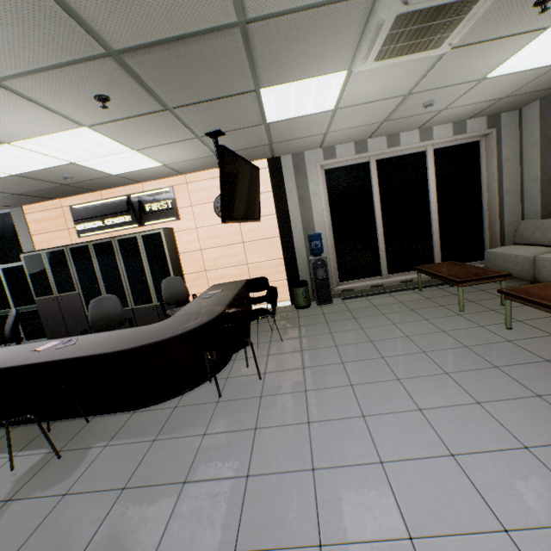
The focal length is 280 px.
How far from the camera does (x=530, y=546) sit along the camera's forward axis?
4.60 ft

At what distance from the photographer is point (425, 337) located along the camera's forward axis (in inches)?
148

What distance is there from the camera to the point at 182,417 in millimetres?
2951

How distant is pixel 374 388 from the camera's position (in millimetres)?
2867

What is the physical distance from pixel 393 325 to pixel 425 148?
13.3ft

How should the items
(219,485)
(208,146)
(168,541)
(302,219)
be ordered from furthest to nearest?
(302,219)
(208,146)
(219,485)
(168,541)

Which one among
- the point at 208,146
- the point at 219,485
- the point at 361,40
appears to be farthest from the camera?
the point at 208,146

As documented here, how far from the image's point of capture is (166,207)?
620cm

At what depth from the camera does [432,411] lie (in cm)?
242

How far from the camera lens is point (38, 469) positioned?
8.34 feet

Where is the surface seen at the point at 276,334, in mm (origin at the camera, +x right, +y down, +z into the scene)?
(23, 1029, 4805)

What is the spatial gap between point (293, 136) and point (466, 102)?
9.42 feet

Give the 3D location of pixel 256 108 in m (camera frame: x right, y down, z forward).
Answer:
(-0.23, -2.09, 3.45)

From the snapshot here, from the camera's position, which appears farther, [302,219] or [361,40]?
[302,219]

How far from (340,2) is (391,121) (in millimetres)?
3383

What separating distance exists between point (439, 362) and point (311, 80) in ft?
11.3

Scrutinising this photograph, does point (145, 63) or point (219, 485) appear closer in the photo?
point (219, 485)

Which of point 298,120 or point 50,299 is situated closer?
point 298,120

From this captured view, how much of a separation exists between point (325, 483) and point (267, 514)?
43cm

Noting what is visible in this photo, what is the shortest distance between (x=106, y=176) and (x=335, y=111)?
14.1ft

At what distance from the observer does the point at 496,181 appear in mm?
5770

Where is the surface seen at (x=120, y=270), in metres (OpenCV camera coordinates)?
(-3.36, -0.10, 5.99)

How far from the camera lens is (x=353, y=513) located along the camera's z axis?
5.58 ft
